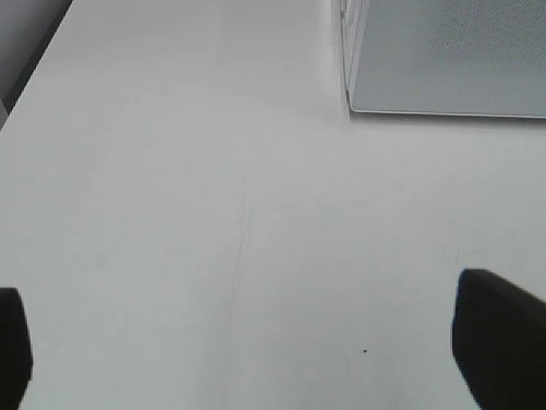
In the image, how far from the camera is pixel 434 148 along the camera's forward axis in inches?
20.20

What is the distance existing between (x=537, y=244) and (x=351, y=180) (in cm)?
15.5

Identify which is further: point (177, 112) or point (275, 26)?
point (275, 26)

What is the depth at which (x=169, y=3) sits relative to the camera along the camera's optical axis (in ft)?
2.246

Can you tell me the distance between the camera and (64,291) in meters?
0.412

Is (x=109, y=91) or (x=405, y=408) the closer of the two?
(x=405, y=408)

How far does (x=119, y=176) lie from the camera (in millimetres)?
490

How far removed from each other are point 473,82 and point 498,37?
0.047 m

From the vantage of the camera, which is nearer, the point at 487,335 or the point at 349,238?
the point at 487,335

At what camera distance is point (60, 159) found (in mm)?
503

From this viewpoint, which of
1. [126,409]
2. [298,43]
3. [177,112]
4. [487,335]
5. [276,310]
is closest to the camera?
[487,335]

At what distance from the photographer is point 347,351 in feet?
1.260

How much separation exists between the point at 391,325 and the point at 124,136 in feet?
1.004

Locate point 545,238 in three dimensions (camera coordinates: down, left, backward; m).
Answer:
(0.026, -0.217, -0.448)

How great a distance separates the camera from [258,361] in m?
0.378

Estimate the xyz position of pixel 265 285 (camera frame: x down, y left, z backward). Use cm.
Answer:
(6.2, 0.6, -41.7)

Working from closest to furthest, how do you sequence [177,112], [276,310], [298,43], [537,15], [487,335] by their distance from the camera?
[487,335] < [276,310] < [537,15] < [177,112] < [298,43]

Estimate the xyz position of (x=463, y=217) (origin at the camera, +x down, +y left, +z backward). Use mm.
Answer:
(10, -159, -461)

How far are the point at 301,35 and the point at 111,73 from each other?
0.225 meters

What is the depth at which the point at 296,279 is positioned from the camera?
421 millimetres

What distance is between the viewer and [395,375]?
37.4 cm

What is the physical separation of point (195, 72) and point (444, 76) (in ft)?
0.859

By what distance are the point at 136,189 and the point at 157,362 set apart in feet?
0.548
